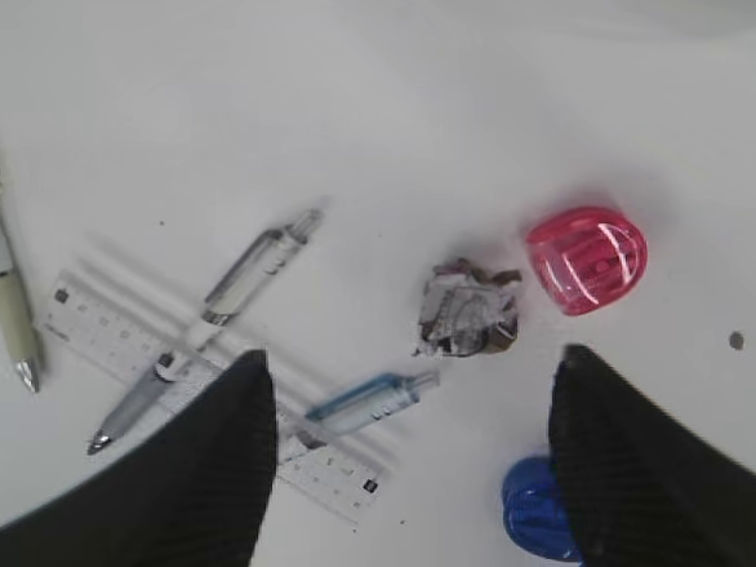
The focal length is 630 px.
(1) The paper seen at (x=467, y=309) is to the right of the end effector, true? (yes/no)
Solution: yes
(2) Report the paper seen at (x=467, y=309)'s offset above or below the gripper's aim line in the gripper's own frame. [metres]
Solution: down 0.049 m
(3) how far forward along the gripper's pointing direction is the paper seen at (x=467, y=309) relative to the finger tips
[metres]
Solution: roughly 0.100 m
